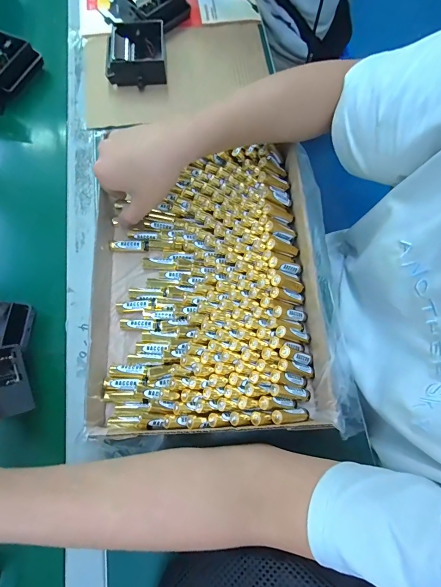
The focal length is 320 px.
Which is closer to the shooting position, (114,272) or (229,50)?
(114,272)

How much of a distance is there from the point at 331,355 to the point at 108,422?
25.3 cm

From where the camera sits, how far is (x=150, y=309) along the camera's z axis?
384 millimetres

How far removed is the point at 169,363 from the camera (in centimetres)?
36.2

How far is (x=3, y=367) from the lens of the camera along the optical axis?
1.126ft

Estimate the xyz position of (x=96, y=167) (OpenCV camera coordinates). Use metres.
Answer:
(-0.140, -0.140, 0.351)

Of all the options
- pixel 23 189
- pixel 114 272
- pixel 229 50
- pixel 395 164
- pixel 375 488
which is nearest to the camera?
pixel 375 488

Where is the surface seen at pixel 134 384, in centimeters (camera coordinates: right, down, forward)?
(-10.0, 10.5, 35.5)

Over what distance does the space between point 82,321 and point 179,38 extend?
51.0 cm

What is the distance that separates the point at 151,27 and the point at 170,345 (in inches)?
19.99

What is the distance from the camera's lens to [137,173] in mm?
346

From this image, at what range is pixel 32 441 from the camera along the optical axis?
0.40 m

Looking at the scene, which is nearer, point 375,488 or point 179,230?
point 375,488

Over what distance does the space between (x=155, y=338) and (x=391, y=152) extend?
31.5cm

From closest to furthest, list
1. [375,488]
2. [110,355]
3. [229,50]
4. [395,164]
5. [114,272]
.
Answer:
[375,488]
[395,164]
[110,355]
[114,272]
[229,50]

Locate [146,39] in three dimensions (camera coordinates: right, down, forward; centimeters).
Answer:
(-12.1, -40.8, 51.1)

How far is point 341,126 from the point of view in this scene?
365mm

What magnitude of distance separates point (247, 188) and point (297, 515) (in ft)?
1.19

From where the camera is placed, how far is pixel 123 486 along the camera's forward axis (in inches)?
10.07

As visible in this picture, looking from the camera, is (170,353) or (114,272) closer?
(170,353)

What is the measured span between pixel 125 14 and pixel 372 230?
1.823ft

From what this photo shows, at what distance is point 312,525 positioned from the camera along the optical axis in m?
0.25

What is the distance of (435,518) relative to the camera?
212mm
